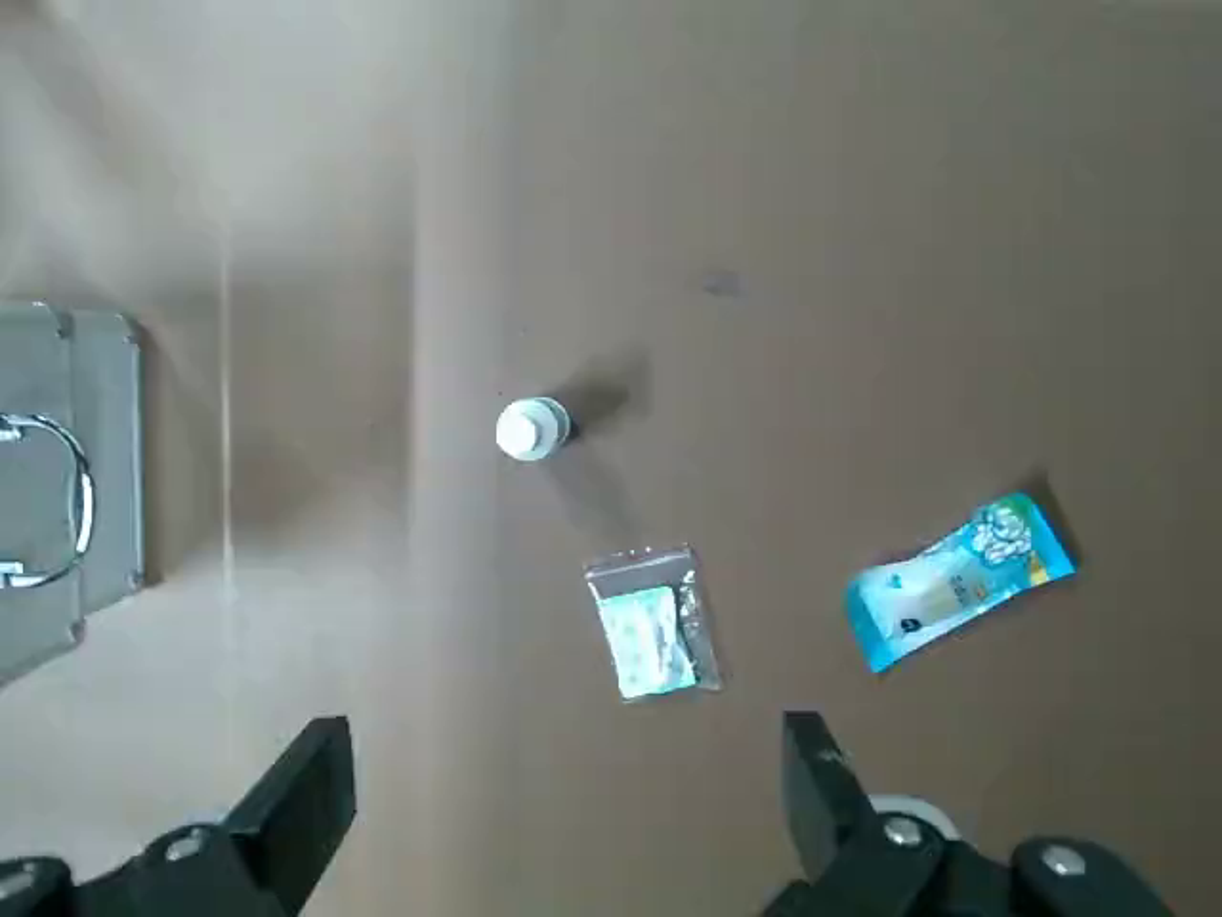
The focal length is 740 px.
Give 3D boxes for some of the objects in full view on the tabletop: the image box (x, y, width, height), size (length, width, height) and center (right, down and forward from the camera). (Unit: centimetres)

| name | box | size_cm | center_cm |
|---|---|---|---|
| white bottle | [496, 397, 77, 65] | [4.4, 4.1, 9.0] | [-5.6, -2.5, 56.9] |
| blue snack packet | [846, 493, 229, 179] | [17.1, 7.6, 1.9] | [26.8, 9.8, 58.5] |

